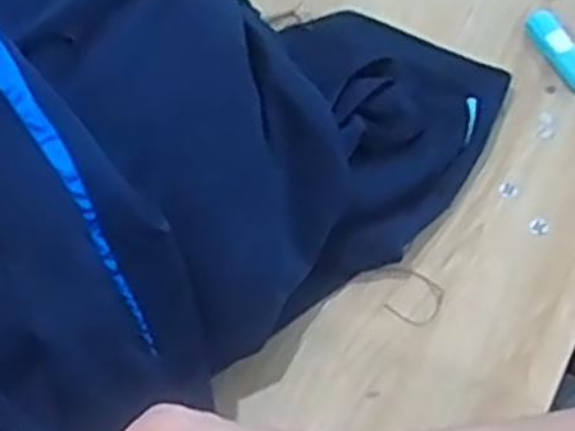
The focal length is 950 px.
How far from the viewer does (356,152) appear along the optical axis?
22.92 inches

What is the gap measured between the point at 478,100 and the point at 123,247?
0.866ft

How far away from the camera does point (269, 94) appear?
56.4 centimetres

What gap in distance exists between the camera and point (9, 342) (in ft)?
1.470

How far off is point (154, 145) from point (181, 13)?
0.086 metres

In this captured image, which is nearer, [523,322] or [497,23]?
[523,322]

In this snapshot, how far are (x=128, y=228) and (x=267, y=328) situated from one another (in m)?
0.110

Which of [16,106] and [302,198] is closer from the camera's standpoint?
[16,106]

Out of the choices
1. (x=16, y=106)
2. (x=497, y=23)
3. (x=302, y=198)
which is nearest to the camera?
(x=16, y=106)

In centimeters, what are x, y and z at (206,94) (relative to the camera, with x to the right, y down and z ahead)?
(-4.5, -6.7, 53.9)

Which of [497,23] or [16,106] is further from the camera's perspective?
[497,23]

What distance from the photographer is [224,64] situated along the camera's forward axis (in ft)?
1.813

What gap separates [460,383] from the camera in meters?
0.557

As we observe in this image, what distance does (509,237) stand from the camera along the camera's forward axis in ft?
1.975

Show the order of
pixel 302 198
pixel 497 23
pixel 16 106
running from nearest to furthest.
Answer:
pixel 16 106 < pixel 302 198 < pixel 497 23

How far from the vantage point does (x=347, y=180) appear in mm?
569

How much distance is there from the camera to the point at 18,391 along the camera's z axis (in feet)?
1.459

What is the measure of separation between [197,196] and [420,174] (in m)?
0.149

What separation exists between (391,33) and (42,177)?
11.41 inches

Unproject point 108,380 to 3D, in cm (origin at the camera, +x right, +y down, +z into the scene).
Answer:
(-9.0, 8.3, 47.1)

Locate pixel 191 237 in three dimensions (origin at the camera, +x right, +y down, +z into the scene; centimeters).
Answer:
(-5.2, 1.2, 51.6)

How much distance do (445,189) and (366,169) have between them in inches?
2.06

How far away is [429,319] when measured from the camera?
576 millimetres
